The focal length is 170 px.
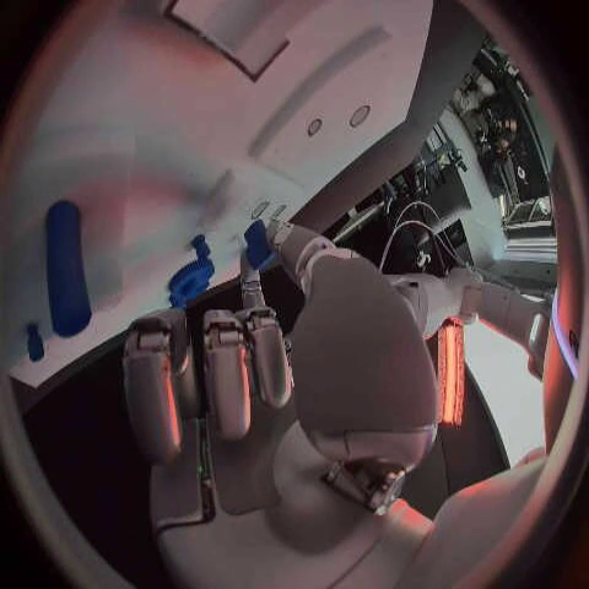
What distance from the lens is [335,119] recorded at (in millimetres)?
101

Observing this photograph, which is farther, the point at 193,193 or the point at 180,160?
the point at 193,193

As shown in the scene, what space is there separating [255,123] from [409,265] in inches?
94.96

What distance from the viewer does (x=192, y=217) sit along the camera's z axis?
11.3 centimetres

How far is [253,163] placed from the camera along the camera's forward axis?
0.347ft

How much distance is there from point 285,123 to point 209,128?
5.0 centimetres

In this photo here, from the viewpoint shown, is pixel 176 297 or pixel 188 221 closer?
pixel 188 221

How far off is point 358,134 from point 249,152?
123 mm

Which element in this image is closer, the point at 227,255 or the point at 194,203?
the point at 194,203

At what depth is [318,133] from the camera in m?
0.11

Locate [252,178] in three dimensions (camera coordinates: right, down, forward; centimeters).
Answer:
(-3.0, -7.5, 11.9)

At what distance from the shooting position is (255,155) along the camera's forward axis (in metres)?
0.10

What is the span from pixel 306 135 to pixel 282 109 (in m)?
0.03

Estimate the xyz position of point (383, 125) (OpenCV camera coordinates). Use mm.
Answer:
(112, -160, 139)

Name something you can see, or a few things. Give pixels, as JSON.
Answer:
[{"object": "long blue bar", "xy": [64, 268]}, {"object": "tiny blue peg", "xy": [34, 341]}]

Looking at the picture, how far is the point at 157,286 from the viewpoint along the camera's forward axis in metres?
0.15

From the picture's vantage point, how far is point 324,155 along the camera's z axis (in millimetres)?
144

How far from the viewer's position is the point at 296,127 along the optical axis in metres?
0.09
